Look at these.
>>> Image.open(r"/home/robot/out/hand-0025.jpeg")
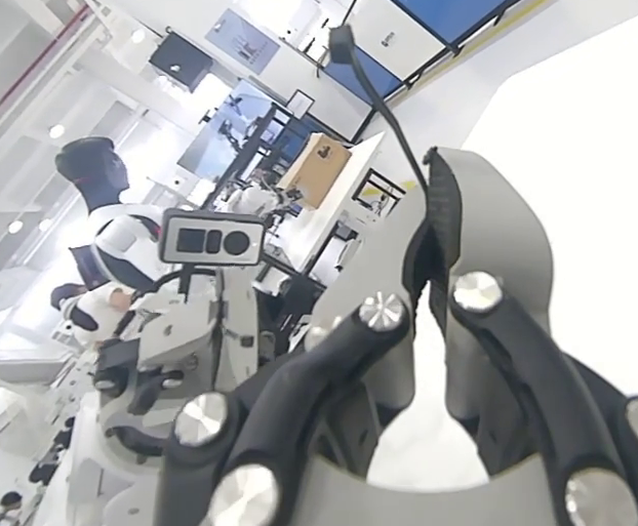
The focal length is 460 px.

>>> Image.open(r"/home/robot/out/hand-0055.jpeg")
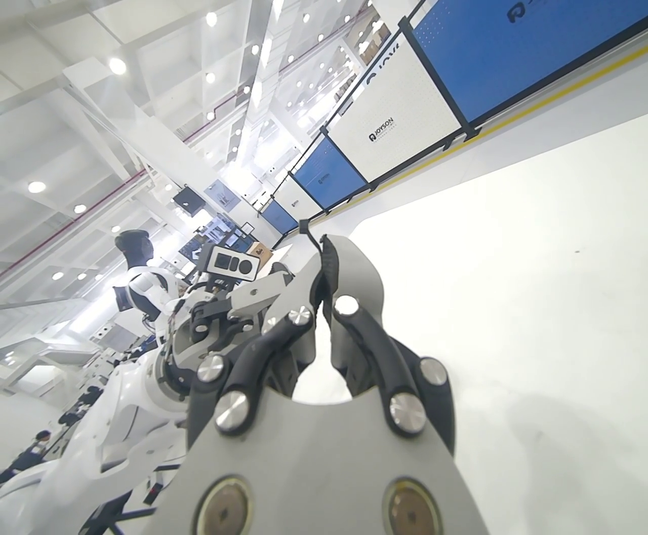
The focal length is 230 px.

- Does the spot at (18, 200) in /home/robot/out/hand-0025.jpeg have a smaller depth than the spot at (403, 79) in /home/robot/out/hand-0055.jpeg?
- no
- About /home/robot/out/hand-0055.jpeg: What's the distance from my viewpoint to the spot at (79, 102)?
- 2.94 m
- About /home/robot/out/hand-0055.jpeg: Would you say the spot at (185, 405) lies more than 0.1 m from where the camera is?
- yes
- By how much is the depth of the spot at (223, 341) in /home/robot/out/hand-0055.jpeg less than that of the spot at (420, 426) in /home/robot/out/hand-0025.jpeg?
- 0.27 m
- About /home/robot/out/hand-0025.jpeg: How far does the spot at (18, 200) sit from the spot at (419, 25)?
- 4.94 m
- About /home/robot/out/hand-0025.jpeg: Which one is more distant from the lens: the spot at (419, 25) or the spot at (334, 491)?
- the spot at (419, 25)
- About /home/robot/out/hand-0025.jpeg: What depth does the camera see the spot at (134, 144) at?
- 5.96 m
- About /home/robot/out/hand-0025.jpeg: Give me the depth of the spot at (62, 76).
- 5.45 m
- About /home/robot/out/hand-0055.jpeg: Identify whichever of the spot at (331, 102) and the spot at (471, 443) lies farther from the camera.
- the spot at (331, 102)
